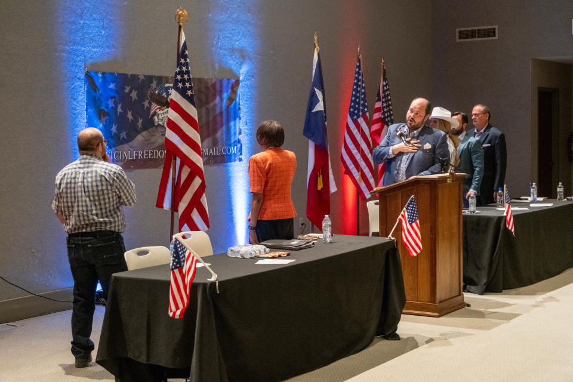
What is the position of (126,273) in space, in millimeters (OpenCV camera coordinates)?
(-868, 446, 3744)

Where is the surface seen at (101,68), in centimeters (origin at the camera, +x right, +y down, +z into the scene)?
(-170, -112, 634)

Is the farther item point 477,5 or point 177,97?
point 477,5

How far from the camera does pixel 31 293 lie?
5.86m

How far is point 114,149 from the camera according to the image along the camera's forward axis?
21.0 feet

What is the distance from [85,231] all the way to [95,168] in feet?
1.33

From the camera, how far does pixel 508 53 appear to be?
36.0 ft

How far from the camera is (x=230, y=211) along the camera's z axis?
764cm

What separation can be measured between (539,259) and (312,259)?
3812 mm

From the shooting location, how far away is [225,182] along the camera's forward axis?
755cm

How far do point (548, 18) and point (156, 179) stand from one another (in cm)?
700

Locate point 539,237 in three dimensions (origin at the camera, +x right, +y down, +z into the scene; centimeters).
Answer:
(259, 47, 704)

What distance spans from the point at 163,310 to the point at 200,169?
7.01ft

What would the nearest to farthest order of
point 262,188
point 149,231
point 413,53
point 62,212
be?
point 62,212
point 262,188
point 149,231
point 413,53

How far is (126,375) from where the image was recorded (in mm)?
3709

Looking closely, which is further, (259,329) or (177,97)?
(177,97)

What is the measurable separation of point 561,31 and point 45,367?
29.9 feet

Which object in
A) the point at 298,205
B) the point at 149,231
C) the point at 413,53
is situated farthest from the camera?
the point at 413,53

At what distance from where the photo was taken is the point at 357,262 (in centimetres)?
452

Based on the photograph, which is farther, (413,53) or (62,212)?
(413,53)

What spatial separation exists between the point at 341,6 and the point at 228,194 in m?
3.44

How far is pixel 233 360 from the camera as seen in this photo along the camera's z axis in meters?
3.58

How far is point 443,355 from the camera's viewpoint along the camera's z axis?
4.56 meters
